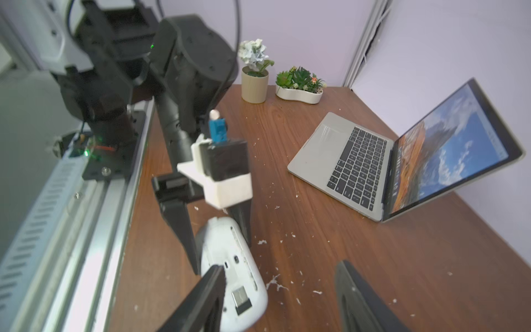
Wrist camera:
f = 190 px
**Tell me whether the wireless mouse receiver at (243, 301) sits left of the fingers.**
yes

**Please say distance from gripper finger tip until the silver-grey laptop at (345, 160). (Unit: cm) Use a full sentence.**
The gap between the jaw tips and the silver-grey laptop at (345, 160) is about 41.0 cm.

**Along the approach direction, how far is the wireless mouse receiver at (243, 301) past the fingertips? (Unit: cm) Use a full sentence.**
The fingertips would draw even with the wireless mouse receiver at (243, 301) after a forward move of 4.2 cm.

